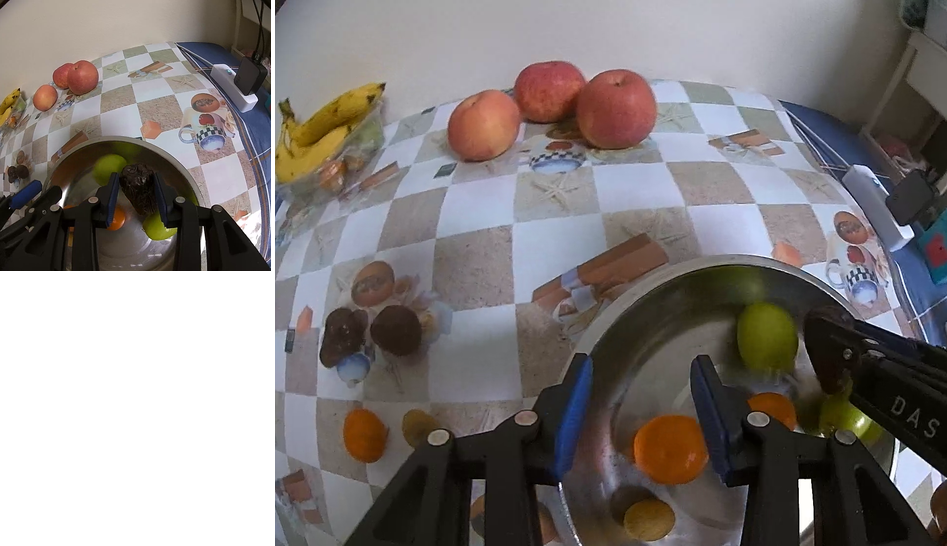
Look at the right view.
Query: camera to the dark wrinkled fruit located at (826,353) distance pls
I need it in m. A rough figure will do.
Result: Estimated at 0.13 meters.
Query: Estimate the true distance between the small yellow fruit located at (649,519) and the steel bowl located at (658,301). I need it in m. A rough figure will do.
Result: Around 0.12 meters, point to point.
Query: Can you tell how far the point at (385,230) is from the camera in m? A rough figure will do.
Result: About 0.22 meters from the camera.
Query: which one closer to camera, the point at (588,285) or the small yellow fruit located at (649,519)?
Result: It looks like the small yellow fruit located at (649,519) is nearer.
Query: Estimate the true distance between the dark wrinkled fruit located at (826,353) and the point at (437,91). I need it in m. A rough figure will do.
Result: ~0.50 meters
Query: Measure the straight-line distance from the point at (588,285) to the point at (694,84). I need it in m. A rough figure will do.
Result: About 0.33 meters, straight-line.
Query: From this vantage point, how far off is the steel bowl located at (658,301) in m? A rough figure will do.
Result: Looks like 0.17 meters.
